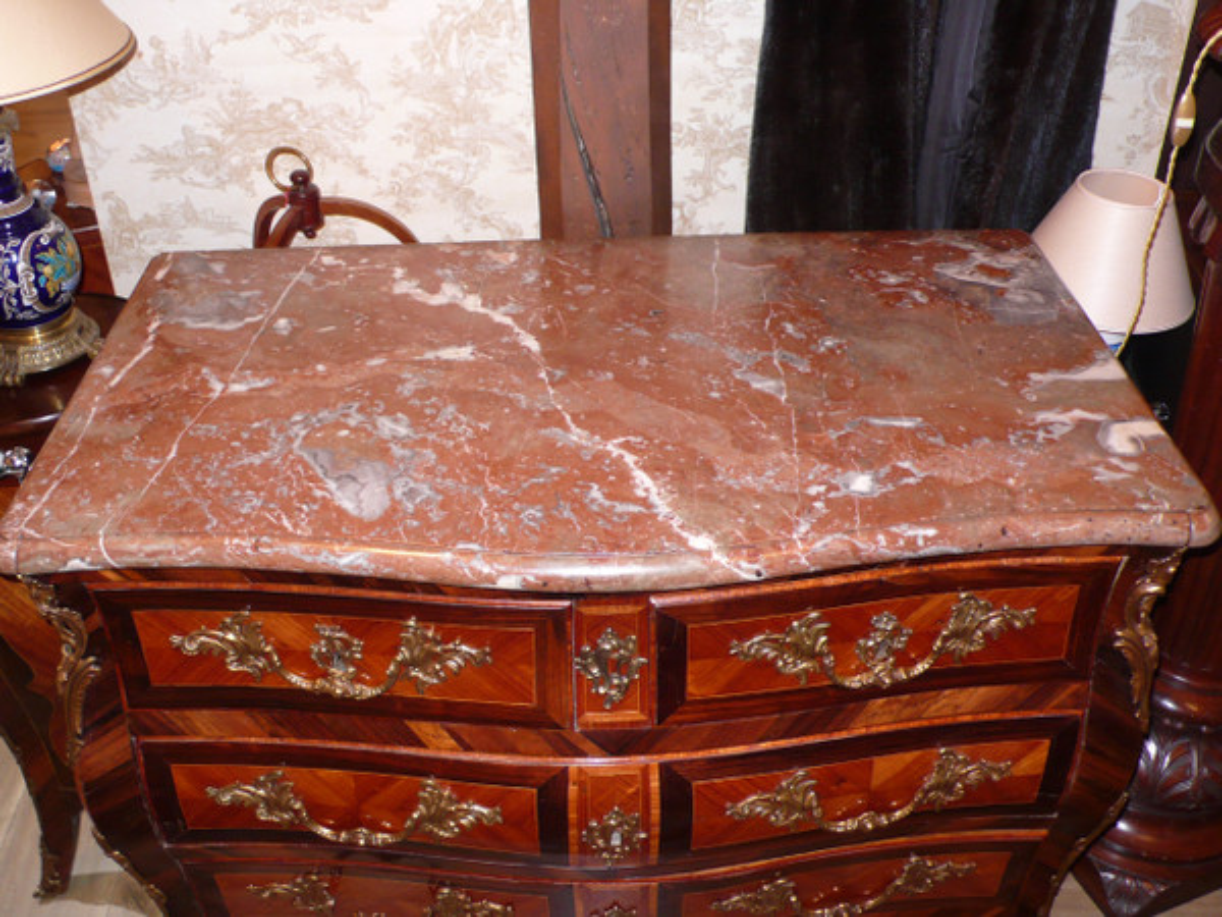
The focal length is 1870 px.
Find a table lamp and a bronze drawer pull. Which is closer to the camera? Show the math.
Table lamp: at (1119, 253), depth ≈ 217.7 cm
Bronze drawer pull: at (332, 657), depth ≈ 189.0 cm
Depths: 189.0 < 217.7
Closer to the camera: bronze drawer pull
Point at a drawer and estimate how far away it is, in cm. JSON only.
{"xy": [345, 653], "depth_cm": 188.8}
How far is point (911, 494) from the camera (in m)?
1.823
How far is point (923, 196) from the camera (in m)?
2.399
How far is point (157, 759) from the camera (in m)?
1.989
